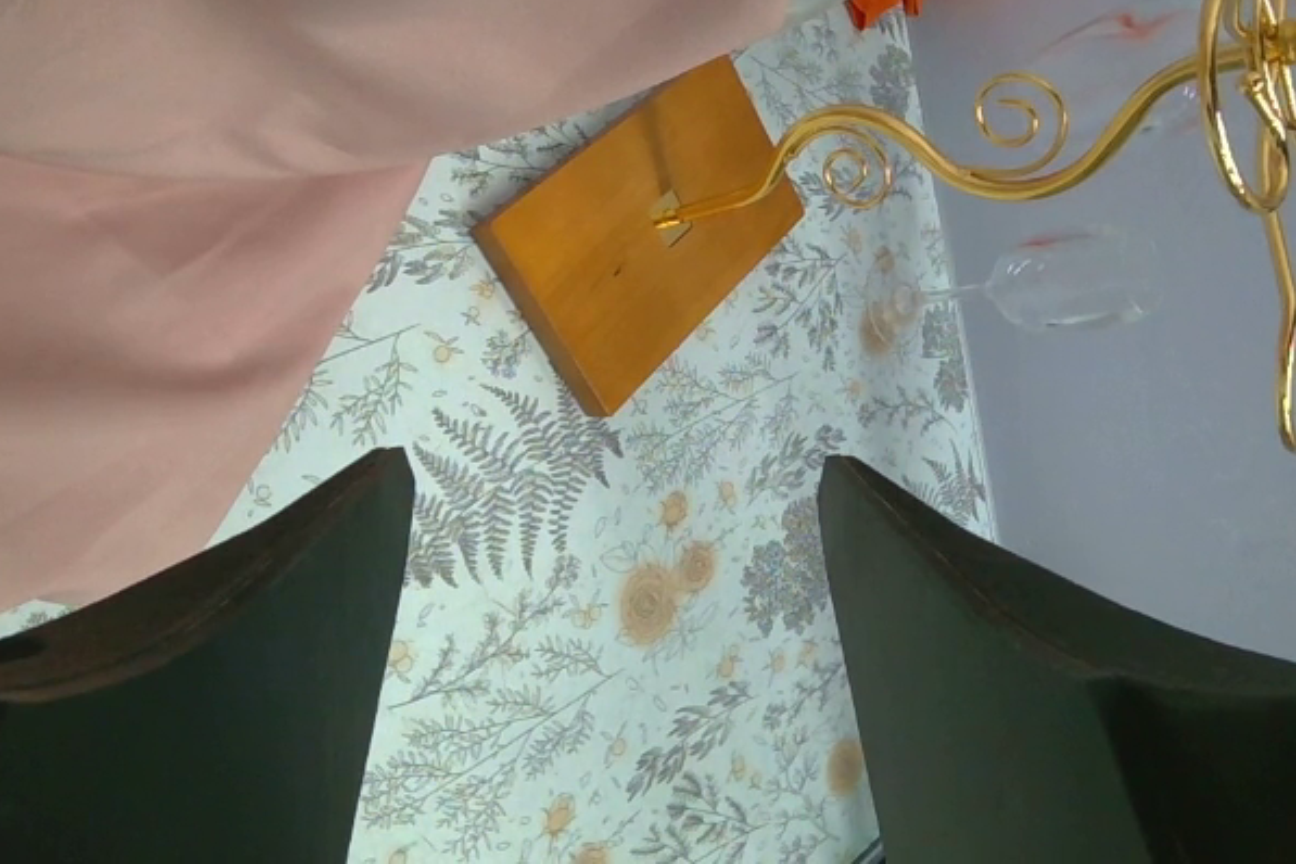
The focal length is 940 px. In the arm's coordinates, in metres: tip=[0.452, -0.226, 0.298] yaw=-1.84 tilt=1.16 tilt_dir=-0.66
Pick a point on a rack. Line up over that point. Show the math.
Rack: pixel (1271, 37)
Where the gripper would land: (171, 473)
Offset right in the picture ≈ 0.238 m
Offset up in the picture ≈ 0.138 m
Picture right, in the arm's axes = (cos(yaw), sin(yaw)) = (cos(-1.84), sin(-1.84)) = (-0.266, -0.964)
Picture up, in the arm's axes = (-sin(yaw), cos(yaw)) = (0.964, -0.266)
Move = offset right × picture right + offset up × picture up = 0.238 × (-0.266, -0.964) + 0.138 × (0.964, -0.266) = (0.070, -0.266) m
Target = tip + move = (0.452, -0.226) + (0.070, -0.266) = (0.522, -0.492) m
Length of the move = √(0.070² + (-0.266)²) = 0.275 m
Already lined up (within 0.02 m)? 0.275 ≥ 0.02, so no
